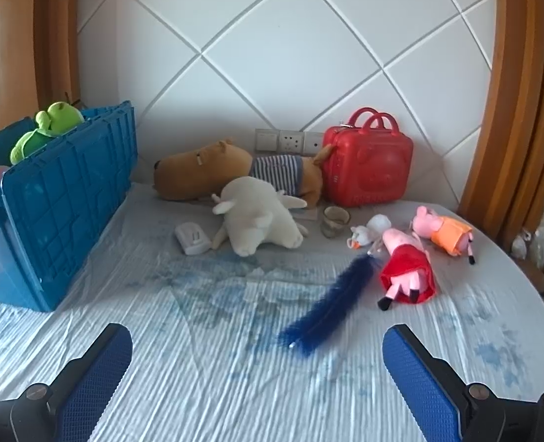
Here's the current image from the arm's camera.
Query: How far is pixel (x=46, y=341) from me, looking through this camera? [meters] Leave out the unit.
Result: 0.414
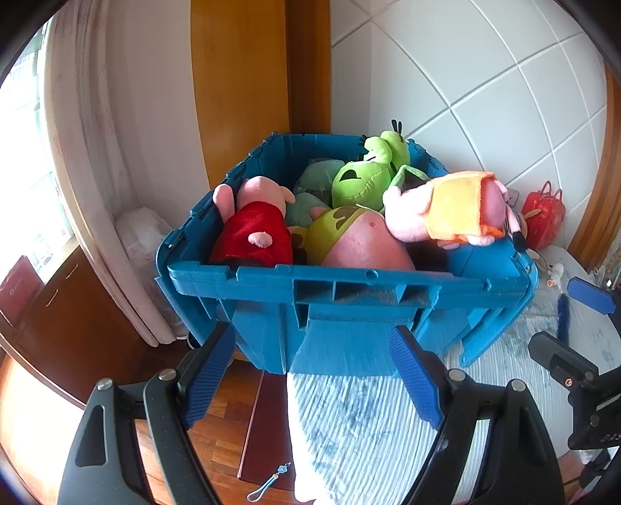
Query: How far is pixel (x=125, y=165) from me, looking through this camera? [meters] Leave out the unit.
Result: 0.866
